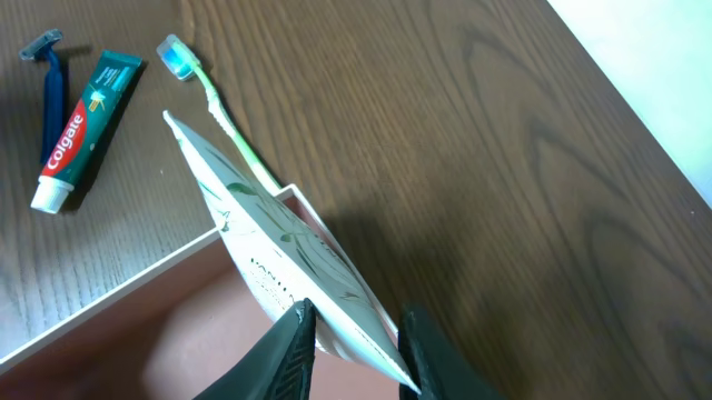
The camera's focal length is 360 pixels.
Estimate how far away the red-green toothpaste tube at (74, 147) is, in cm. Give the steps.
Real size ≈ 14.6 cm
Endpoints: (43, 210), (123, 54)
Size in pixels = √((123 - 43)² + (210 - 54)²) = 175 px
Depth = focal length × real size / size in pixels = 360 × 14.6 / 175 = 30.0 cm
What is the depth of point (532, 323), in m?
0.276
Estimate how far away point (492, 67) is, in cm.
34.3
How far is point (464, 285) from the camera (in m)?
0.281
